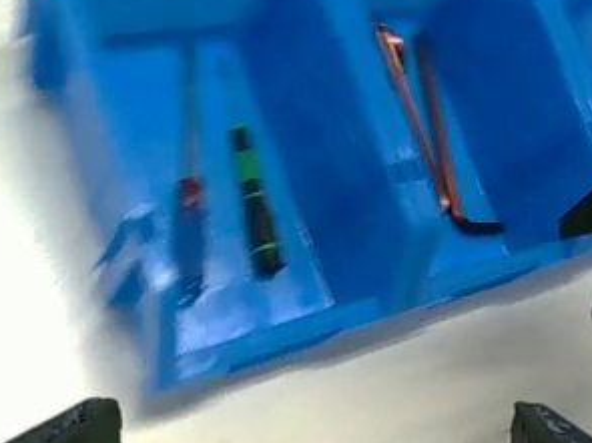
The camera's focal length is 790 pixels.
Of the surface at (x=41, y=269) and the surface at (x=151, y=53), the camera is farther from the surface at (x=151, y=53).
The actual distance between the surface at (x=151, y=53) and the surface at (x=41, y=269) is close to 6.3 inches.
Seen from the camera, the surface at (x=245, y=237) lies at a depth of 19.4 inches.
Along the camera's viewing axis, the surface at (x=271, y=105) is 20.5 inches out.
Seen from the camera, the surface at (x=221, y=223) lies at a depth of 19.4 inches.
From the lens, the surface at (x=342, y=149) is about 18.1 inches away.
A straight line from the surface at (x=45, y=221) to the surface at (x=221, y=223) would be 4.0 inches long.
